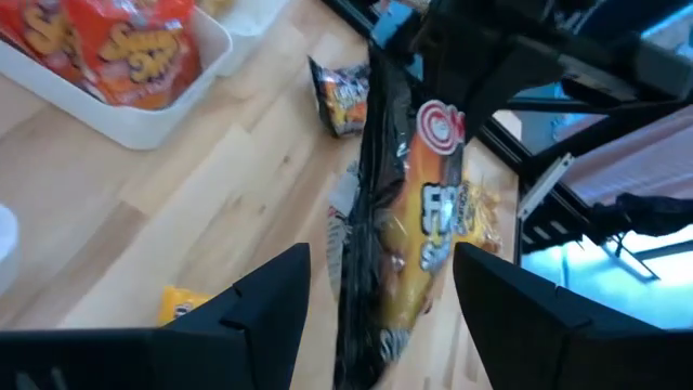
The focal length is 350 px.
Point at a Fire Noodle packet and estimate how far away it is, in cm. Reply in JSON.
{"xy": [135, 42], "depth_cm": 27.6}
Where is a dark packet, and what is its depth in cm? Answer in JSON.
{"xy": [340, 85], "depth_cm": 49.2}
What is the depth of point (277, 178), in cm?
42.5
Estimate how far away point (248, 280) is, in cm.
7.9
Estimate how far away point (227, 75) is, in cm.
44.1
